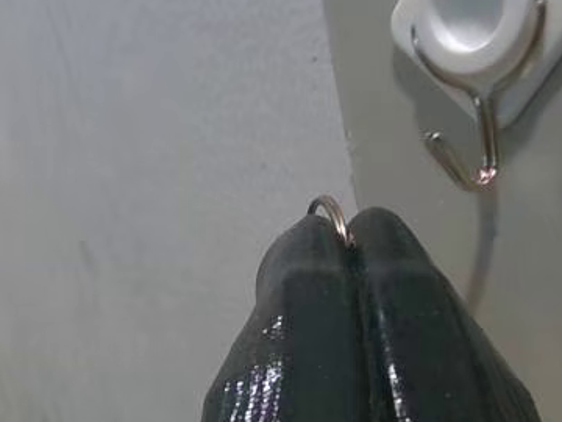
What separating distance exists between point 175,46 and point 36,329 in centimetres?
34.1

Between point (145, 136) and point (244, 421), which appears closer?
point (244, 421)

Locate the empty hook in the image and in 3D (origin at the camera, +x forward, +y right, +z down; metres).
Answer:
[489, 149], at (0.131, 0.043, -0.013)

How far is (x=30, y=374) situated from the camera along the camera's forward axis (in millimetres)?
547

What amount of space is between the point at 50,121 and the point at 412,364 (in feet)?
1.160

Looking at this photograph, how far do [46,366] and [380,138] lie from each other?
42.4cm

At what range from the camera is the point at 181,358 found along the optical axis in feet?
0.939

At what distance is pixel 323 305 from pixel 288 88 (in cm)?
12.7

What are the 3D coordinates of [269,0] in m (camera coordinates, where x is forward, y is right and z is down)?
(0.188, -0.004, -0.062)

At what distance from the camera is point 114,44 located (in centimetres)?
28.2

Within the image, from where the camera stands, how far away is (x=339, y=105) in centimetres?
17.1

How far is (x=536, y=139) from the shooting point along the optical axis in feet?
0.405

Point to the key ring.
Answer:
(328,211)

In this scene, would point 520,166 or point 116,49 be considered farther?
point 116,49

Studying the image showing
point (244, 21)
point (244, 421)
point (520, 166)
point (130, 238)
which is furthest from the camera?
point (130, 238)

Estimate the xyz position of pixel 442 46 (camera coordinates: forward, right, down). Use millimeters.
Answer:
(130, 33, -34)

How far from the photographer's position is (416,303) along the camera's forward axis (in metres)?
0.071

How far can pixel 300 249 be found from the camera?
8.2 cm

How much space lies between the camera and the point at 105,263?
34.7 cm
